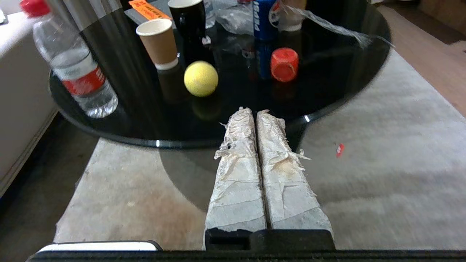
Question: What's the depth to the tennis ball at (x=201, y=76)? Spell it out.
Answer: Seventeen inches.

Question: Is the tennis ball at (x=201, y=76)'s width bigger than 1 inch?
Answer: Yep.

